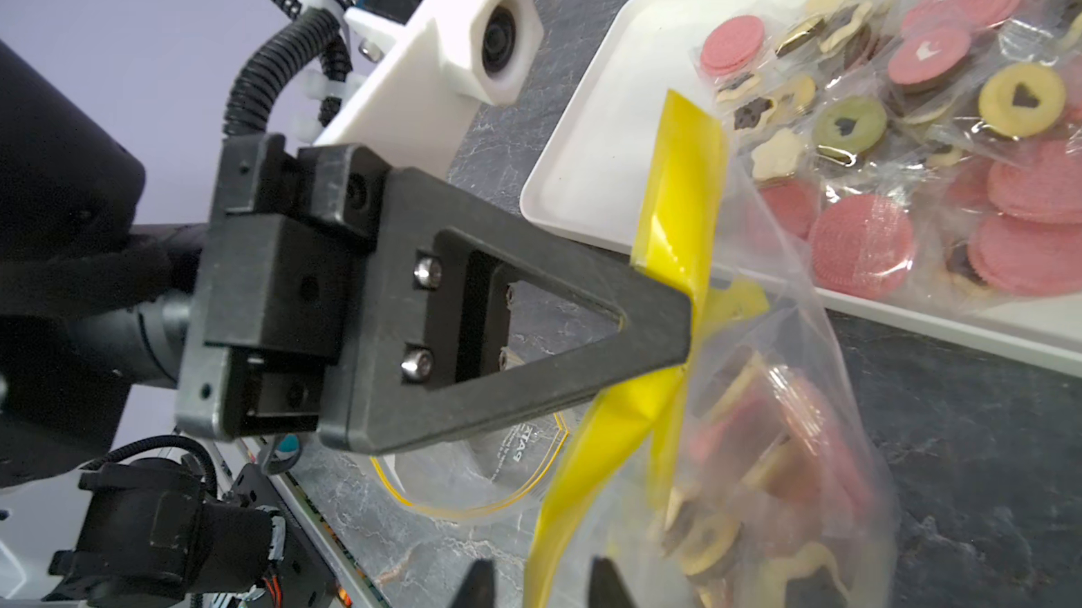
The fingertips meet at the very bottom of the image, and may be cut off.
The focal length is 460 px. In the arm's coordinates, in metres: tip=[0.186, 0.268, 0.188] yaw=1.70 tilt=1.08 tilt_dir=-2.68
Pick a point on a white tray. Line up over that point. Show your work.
White tray: at (1080, 335)
Going straight down, the gripper lands at: (539, 590)
Error right in the picture ≈ 0.160 m
Error up in the picture ≈ 0.090 m
Picture right, in the arm's axes = (cos(yaw), sin(yaw)) = (cos(1.70), sin(1.70)) = (-0.129, 0.992)
Picture up, in the arm's axes = (-sin(yaw), cos(yaw)) = (-0.992, -0.129)
Move = error right × picture right + error up × picture up = 0.160 × (-0.129, 0.992) + 0.090 × (-0.992, -0.129) = (-0.110, 0.147) m
New position = tip + move = (0.186, 0.268) + (-0.110, 0.147) = (0.076, 0.415) m
Distance to move = √((-0.110)² + 0.147²) = 0.184 m
Lined up before moving (within 0.02 m)? 0.184 ≥ 0.02, so no
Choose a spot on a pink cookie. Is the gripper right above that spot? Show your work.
Pink cookie: at (734, 41)
Going straight down, the gripper lands at: (539, 590)
Error right in the picture ≈ 0.074 m
Error up in the picture ≈ 0.336 m
Picture right, in the arm's axes = (cos(yaw), sin(yaw)) = (cos(1.70), sin(1.70)) = (-0.129, 0.992)
Picture up, in the arm's axes = (-sin(yaw), cos(yaw)) = (-0.992, -0.129)
Move = error right × picture right + error up × picture up = 0.074 × (-0.129, 0.992) + 0.336 × (-0.992, -0.129) = (-0.343, 0.030) m
New position = tip + move = (0.186, 0.268) + (-0.343, 0.030) = (-0.157, 0.298) m
Distance to move = √((-0.343)² + 0.030²) = 0.344 m
Lined up (within 0.02 m)? 0.344 ≥ 0.02, so no
